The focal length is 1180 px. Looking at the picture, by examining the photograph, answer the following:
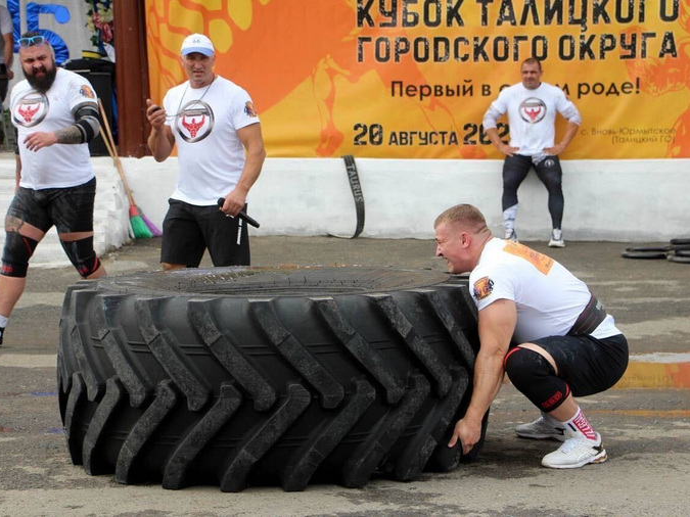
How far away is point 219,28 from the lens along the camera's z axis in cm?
1250

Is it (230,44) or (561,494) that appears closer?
(561,494)

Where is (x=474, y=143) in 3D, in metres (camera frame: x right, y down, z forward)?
(1.37, -1.22, 12.51)

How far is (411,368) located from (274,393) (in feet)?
1.71

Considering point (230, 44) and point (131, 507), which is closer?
point (131, 507)

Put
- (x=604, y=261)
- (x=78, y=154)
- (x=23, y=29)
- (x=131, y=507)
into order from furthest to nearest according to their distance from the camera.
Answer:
(x=23, y=29) > (x=604, y=261) > (x=78, y=154) > (x=131, y=507)

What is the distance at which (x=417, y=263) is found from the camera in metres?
10.8

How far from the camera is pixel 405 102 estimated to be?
1252cm

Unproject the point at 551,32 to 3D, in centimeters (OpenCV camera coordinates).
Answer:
(214, -235, 1228)

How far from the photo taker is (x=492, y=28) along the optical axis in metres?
12.3

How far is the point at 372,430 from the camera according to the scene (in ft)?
13.8

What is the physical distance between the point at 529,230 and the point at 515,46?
192 centimetres

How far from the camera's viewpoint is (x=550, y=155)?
12082 mm

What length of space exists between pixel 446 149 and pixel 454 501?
8727 millimetres

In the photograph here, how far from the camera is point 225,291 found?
5164mm

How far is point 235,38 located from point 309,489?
29.4 ft

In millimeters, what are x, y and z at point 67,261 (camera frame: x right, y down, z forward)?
(-2491, 23, 10692)

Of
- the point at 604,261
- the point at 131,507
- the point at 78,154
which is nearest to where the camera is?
the point at 131,507

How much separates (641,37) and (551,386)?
8466mm

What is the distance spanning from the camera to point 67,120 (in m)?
7.40

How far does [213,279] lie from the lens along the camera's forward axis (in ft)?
17.1

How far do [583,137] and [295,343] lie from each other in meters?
8.90

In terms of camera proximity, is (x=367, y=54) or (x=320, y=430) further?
(x=367, y=54)
